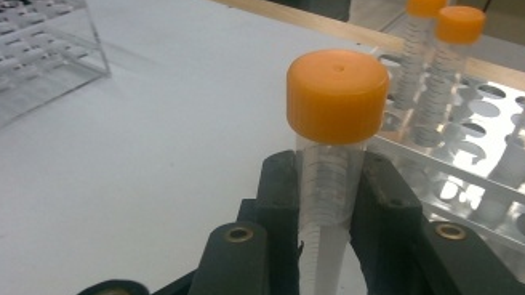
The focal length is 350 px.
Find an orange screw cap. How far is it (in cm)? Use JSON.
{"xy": [460, 23], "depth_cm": 15.8}
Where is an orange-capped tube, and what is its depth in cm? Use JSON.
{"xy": [338, 79], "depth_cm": 6.4}
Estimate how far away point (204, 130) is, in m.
0.297
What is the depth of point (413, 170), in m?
0.192
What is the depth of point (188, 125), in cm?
30.0
